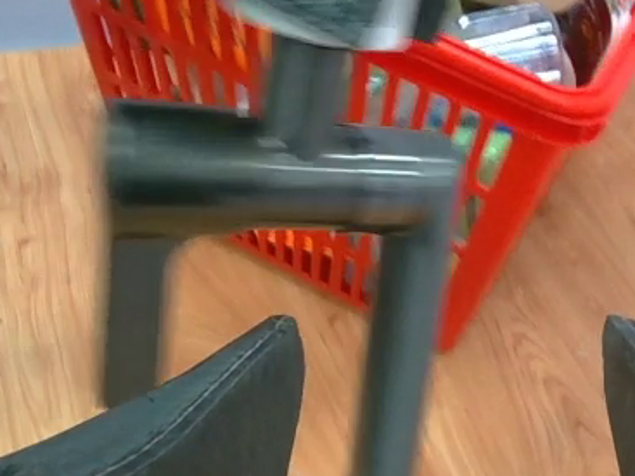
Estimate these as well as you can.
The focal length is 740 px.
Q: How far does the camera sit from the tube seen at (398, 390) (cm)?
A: The camera is 19.5 cm from the tube seen at (398, 390).
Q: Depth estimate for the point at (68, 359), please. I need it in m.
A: Around 0.468 m.
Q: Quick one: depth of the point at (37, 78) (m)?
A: Looks like 0.644 m.
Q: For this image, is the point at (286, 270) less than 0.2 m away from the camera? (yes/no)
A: No
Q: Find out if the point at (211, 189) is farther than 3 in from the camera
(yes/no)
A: Yes
